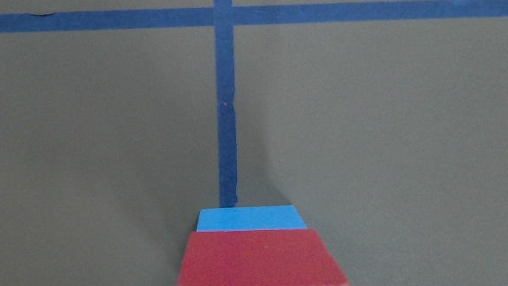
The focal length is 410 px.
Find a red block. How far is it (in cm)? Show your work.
Location: (281, 266)
Edge pixels: (182, 267), (338, 267)
Size in pixels = 338 − 182 = 156 px
Real size ≈ 5.2 cm
Distance = focal length × real size ÷ size in pixels = 410 × 5.2 ÷ 156 = 13.7 cm
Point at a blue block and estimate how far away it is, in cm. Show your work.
Location: (256, 218)
Edge pixels: (198, 219), (300, 217)
Size in pixels = √((300 − 198)² + (219 − 217)²) = 102 px
Real size ≈ 5.0 cm
Distance = focal length × real size ÷ size in pixels = 410 × 5.0 ÷ 102 = 20.1 cm
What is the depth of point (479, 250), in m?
0.22
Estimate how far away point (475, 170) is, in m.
0.22
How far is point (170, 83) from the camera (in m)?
0.22
